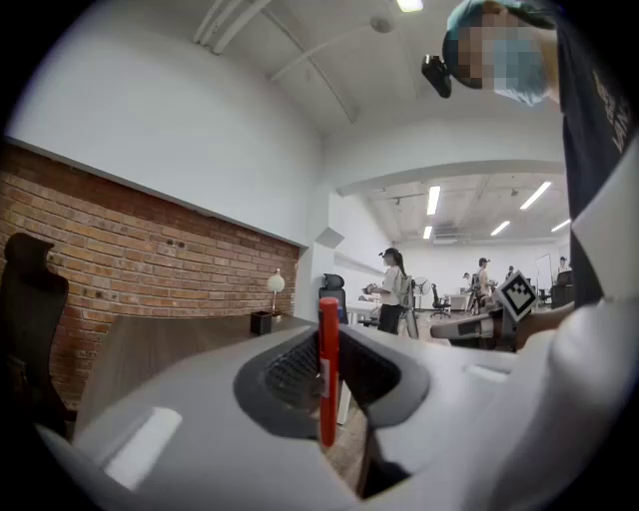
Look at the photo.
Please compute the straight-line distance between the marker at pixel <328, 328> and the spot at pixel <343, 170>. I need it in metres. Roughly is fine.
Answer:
1.9m
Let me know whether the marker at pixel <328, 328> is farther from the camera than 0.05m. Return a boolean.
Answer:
true
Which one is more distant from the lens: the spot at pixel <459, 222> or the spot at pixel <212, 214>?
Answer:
the spot at pixel <459, 222>
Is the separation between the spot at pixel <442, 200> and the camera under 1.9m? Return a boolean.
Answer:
false
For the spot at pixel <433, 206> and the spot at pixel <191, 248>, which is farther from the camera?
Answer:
the spot at pixel <433, 206>
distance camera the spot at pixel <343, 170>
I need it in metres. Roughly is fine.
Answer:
1.6m
